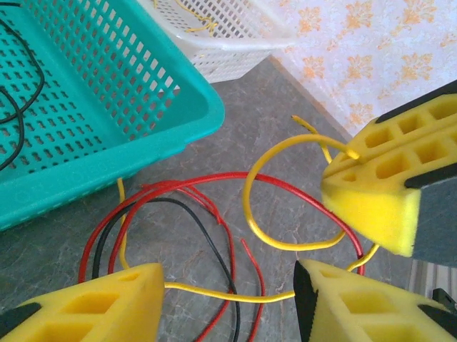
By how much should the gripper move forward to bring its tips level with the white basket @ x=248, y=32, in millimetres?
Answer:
approx. 436 millimetres
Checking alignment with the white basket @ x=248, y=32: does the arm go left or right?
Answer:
right
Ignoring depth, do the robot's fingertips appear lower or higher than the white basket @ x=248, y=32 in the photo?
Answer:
lower
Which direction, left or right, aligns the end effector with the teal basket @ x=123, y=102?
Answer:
left
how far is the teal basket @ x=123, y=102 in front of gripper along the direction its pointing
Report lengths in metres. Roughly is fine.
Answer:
approx. 0.19 metres
